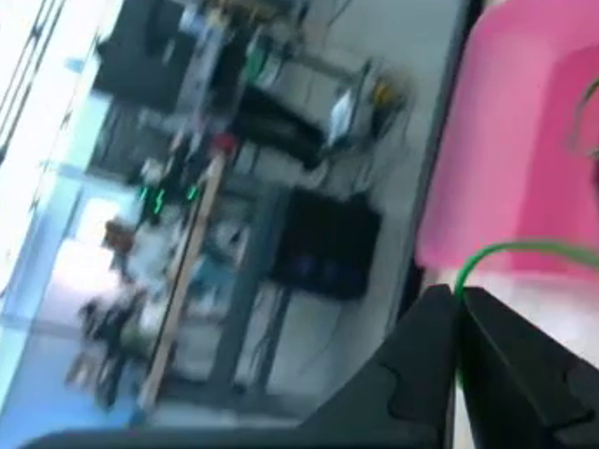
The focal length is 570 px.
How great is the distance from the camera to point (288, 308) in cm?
338.9

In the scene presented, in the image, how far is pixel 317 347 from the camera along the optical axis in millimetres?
3166

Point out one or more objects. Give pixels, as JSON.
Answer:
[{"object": "green rubber band", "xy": [575, 258]}]

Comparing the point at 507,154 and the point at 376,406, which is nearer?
the point at 376,406

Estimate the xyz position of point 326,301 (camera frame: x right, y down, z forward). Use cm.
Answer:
(16.0, 43.1, 317.7)

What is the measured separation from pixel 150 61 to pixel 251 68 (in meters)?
0.82

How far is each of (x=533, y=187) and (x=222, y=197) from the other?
292.0 cm

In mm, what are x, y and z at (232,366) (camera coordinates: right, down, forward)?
(-324, 719, 2985)

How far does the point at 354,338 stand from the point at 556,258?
247.2 centimetres

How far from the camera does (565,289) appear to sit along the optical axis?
31.7 centimetres

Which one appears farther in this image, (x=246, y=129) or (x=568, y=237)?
(x=246, y=129)

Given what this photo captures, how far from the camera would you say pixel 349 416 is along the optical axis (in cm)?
6.0

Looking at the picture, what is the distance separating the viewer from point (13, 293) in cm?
376.3

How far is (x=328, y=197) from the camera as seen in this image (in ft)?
9.06

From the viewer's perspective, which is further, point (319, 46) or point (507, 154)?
point (319, 46)

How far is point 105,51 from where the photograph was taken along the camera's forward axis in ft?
9.55

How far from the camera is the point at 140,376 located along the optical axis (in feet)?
10.23

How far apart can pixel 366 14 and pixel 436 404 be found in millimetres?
4288
